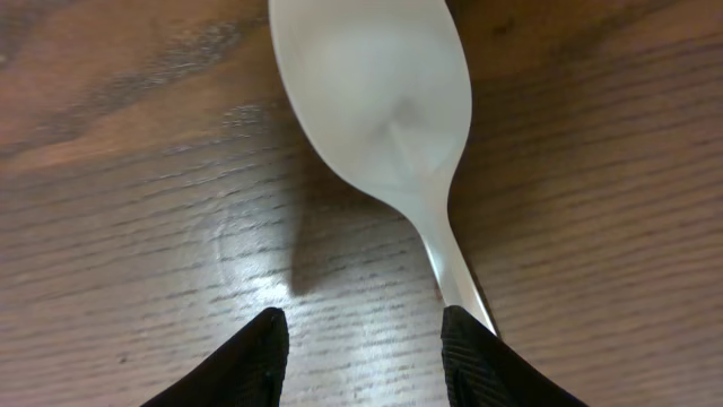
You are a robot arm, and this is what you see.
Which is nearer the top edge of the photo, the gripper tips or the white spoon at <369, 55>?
the white spoon at <369, 55>

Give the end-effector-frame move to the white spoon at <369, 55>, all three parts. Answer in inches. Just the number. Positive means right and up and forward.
(0.1, 2.6, 0.8)

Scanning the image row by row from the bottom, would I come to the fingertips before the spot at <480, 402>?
no

